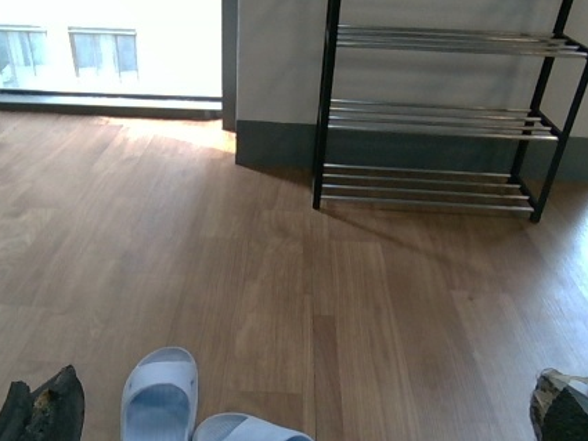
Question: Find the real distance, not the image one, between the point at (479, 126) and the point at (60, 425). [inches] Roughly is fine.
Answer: 55 in or so.

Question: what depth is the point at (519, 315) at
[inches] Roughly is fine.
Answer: It's about 36 in away.

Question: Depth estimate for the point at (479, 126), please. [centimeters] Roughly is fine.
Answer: 136 cm from the camera.

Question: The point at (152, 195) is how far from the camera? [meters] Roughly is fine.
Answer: It's 1.25 m away.

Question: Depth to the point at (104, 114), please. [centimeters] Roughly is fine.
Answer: 171 cm from the camera.

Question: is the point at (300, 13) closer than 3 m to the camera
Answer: yes

